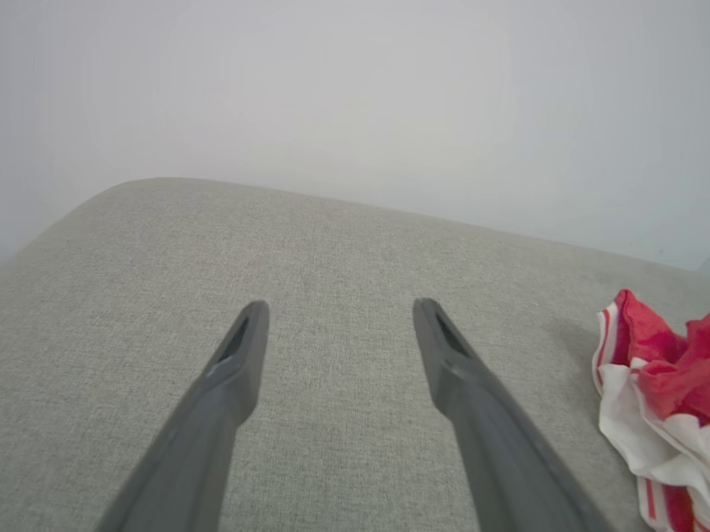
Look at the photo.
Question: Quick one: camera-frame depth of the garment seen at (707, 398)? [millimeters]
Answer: 193 millimeters

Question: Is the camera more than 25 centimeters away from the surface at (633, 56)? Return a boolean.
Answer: True

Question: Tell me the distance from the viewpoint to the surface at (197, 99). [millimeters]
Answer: 521 millimeters

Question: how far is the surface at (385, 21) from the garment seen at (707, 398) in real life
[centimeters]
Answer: 50.5 centimeters

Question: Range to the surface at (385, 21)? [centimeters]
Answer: 46.7 centimeters

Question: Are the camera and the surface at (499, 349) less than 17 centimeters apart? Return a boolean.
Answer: False

